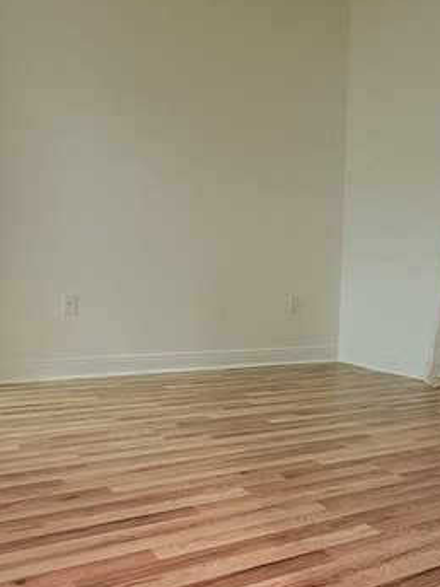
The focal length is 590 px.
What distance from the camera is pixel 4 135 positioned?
3.20 m

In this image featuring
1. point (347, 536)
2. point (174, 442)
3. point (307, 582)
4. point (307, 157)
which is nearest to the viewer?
point (307, 582)

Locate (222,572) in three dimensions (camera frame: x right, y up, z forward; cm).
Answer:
(1, -57, 114)

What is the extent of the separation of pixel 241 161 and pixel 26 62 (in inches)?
49.8

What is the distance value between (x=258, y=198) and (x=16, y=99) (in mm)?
1441

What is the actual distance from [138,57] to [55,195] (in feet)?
2.97

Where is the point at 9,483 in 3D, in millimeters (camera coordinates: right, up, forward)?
(-589, -551, 1662)

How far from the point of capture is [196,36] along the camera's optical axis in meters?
3.61

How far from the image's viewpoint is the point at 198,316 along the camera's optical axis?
3.62 m

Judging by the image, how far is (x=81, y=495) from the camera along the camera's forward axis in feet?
5.15

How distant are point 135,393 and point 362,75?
8.20 feet

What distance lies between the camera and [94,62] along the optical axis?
3.39 metres

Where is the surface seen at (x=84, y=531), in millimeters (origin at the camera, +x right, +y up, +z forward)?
(-312, -564, 1340)

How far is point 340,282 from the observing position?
4.02m

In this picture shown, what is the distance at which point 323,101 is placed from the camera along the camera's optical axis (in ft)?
13.0

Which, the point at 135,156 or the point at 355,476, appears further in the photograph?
the point at 135,156

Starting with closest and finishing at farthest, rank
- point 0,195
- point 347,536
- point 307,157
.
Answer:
point 347,536 < point 0,195 < point 307,157

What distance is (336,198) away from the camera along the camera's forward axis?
13.1 feet

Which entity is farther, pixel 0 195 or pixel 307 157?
pixel 307 157

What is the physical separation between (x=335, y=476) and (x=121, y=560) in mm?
735

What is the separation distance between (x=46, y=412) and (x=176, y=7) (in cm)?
238

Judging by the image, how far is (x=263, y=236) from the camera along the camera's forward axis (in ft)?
12.5

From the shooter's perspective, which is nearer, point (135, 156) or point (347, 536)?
point (347, 536)
